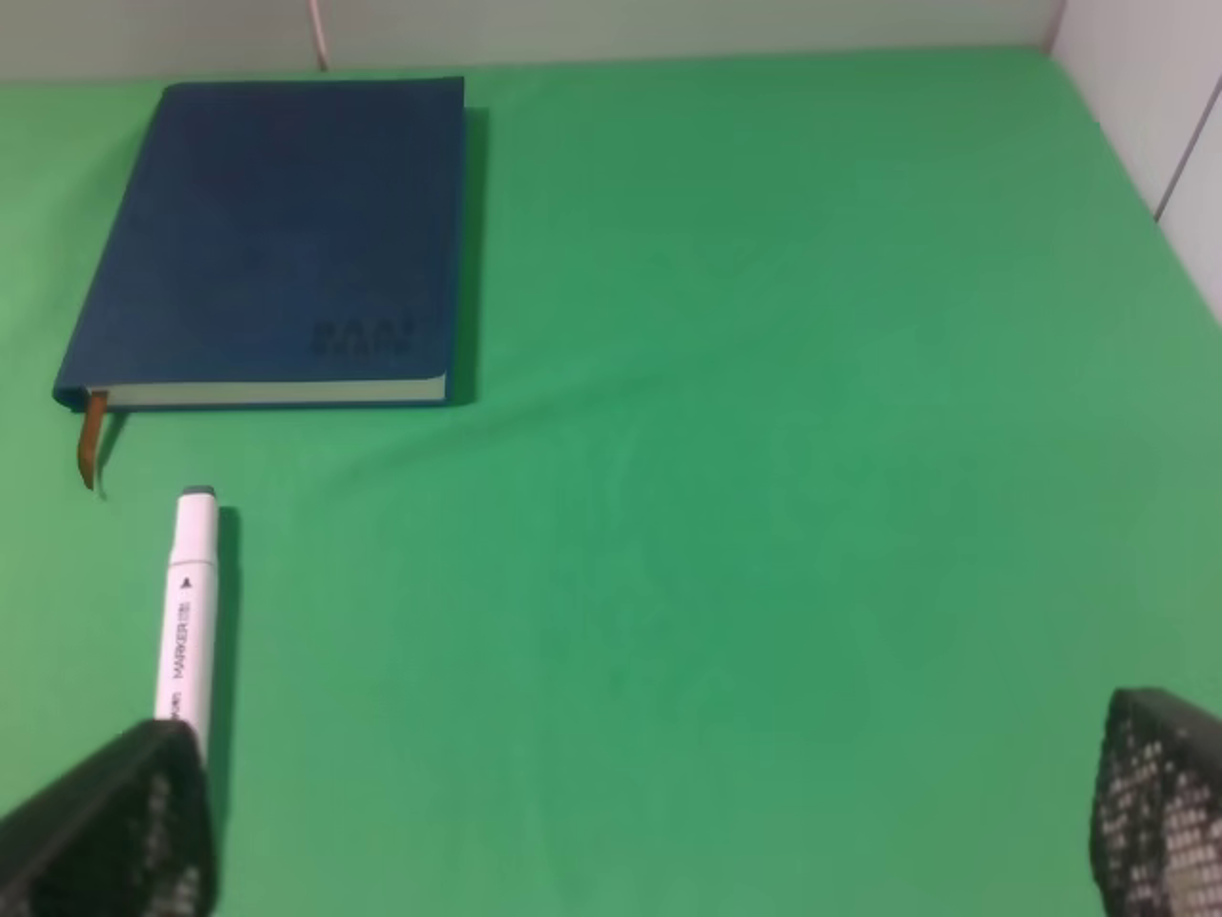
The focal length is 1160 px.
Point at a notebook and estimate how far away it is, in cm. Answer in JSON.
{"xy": [277, 268], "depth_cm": 51.3}
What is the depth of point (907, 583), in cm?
43.2
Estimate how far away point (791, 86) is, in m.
0.645
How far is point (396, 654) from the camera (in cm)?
40.9
